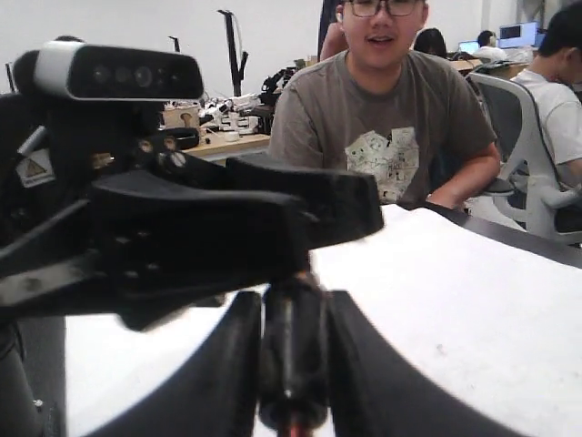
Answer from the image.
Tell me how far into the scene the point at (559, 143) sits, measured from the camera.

roughly 1541 millimetres

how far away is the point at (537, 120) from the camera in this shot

roughly 1589 millimetres

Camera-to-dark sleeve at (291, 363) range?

roughly 103 millimetres

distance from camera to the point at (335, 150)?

roughly 940 millimetres

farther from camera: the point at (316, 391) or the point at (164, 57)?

the point at (164, 57)

